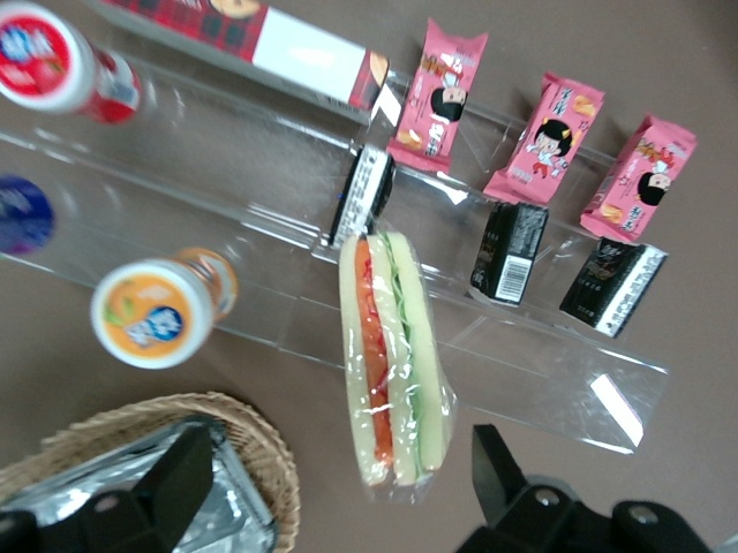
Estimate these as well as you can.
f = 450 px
The surface at 459,189 vs the wedge located at 394,363, which is nearer the lens? The wedge located at 394,363
What's the depth of the surface at 713,57 in this frame in cm? 45.2 cm
Quick one: depth of the surface at 80,396 in cm? 46.1 cm
depth of the surface at 473,123
[cm] 44.4 cm
